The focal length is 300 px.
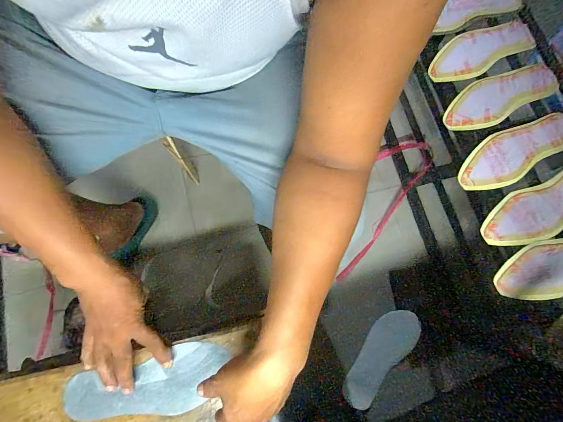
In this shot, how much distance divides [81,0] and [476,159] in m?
0.62

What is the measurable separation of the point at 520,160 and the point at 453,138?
11.08 inches

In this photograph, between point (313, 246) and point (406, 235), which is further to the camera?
point (406, 235)

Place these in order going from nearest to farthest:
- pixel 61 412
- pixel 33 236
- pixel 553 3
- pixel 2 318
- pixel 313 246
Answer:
pixel 313 246 < pixel 33 236 < pixel 61 412 < pixel 553 3 < pixel 2 318

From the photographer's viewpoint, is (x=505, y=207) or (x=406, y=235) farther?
(x=406, y=235)

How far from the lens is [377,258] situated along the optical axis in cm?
94.6

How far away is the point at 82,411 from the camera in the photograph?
45.8 centimetres

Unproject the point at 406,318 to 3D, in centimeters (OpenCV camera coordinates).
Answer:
(34.7, 29.8, 82.3)

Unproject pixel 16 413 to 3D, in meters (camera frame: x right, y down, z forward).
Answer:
(-0.383, 0.293, 0.456)

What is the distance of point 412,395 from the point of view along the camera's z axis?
0.73 meters

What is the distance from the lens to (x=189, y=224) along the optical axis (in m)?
0.93

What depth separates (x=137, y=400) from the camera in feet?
1.51

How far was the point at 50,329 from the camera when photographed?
84.0 centimetres

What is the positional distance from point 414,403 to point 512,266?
0.42m

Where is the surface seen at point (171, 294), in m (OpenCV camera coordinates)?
(-0.311, 0.236, 0.870)

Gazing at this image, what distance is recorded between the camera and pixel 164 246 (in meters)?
0.90

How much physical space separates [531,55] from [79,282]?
0.92m

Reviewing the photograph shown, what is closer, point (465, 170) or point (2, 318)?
point (465, 170)

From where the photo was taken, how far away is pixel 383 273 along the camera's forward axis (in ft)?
3.05

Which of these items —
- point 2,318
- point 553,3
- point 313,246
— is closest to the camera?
point 313,246

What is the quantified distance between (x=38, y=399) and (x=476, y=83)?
3.094 feet

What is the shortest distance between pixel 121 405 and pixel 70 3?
1.665 feet

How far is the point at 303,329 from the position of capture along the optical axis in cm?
31.0
